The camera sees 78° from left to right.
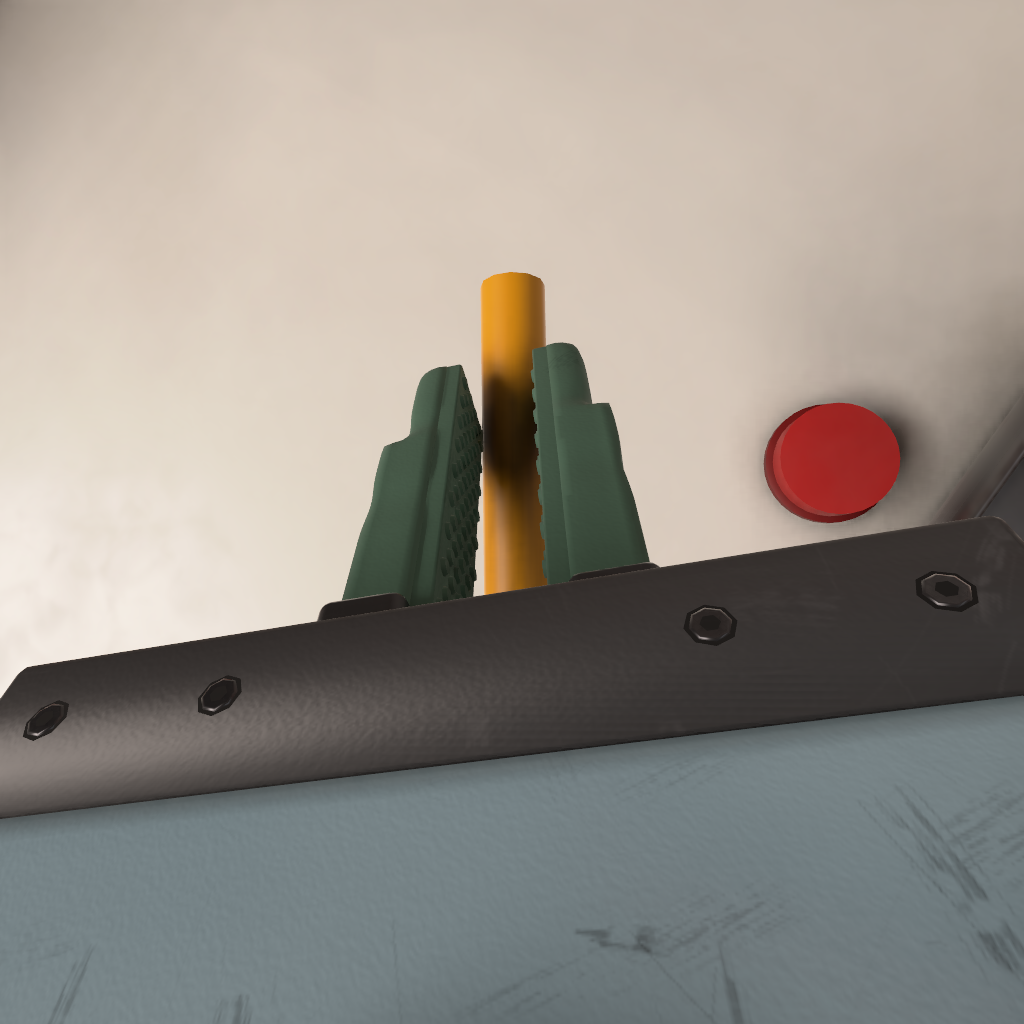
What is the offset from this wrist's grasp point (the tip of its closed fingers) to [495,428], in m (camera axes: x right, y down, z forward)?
(-0.002, 0.009, -0.001)

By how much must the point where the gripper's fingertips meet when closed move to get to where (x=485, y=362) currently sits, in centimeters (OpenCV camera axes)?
(-0.5, -0.8, 0.3)

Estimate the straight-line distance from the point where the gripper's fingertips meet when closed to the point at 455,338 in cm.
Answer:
19.4

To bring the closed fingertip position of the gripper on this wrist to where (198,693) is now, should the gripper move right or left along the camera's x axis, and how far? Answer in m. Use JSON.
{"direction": "left", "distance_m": 0.032}

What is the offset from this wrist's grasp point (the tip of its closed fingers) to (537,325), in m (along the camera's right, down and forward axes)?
(0.008, -0.017, 0.002)

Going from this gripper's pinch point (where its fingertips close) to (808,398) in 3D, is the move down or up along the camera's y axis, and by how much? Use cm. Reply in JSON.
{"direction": "up", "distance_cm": 2.6}

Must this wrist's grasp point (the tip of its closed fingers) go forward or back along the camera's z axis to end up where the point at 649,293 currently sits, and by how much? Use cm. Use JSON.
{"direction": "forward", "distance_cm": 16.8}

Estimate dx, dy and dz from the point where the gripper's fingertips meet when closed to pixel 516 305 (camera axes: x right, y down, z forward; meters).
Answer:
(0.002, -0.021, 0.000)

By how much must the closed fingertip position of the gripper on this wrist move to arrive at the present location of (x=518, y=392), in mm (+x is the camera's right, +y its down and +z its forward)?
(3, 0, -2)

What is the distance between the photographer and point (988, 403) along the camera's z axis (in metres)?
0.29

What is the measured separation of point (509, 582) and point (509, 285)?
70 millimetres

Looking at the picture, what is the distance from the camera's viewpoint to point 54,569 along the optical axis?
35.5cm

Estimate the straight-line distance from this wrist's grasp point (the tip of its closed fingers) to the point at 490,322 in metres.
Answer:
0.02

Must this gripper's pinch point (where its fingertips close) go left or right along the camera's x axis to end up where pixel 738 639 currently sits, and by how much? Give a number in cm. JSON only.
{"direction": "right", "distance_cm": 2.2}

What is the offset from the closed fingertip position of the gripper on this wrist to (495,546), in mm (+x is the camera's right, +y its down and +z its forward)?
(-2, 36, -3)

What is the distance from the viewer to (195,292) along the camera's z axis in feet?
1.17

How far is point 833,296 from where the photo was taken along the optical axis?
0.30m

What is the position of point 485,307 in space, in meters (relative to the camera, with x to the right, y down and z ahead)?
(-0.006, -0.050, 0.154)
